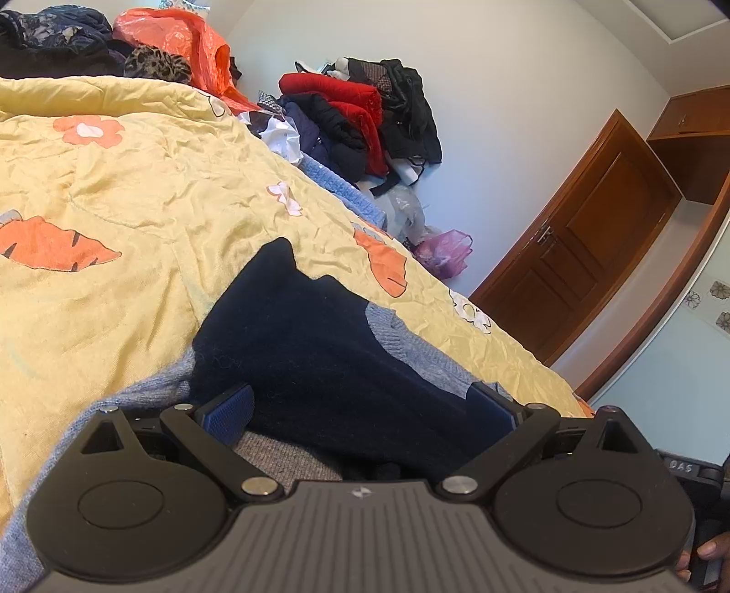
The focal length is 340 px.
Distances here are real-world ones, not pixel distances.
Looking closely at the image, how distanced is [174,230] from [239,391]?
156 mm

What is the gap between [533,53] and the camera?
1652mm

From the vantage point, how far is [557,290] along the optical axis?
2.170 meters

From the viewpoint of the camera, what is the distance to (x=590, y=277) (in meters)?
2.093

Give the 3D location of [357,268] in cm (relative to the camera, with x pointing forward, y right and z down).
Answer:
(38.7, -0.4, -3.9)

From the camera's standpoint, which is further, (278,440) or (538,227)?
(538,227)

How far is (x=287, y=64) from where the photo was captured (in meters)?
1.954

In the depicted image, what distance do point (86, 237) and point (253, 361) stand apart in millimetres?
132

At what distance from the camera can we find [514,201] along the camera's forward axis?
2059 mm

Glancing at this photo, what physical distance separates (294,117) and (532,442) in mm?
1542

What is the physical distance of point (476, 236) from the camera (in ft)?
7.164

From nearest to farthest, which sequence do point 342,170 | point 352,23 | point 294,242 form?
point 294,242, point 342,170, point 352,23

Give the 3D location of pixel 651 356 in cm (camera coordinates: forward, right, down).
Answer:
(100.3, 119.0, 21.9)

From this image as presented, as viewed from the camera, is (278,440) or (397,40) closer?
(278,440)

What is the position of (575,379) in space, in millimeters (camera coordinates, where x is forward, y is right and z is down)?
(2095, 1569, 554)

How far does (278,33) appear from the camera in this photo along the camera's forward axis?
1868 mm

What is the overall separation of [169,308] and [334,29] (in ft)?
8.294

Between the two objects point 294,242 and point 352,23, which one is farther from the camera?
point 352,23

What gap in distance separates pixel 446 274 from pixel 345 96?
1.180 metres

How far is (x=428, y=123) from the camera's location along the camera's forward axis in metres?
1.861

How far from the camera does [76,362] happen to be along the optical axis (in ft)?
0.340

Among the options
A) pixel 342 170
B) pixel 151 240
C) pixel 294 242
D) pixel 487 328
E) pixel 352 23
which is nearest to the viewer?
pixel 151 240

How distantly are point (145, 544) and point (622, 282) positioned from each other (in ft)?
9.440
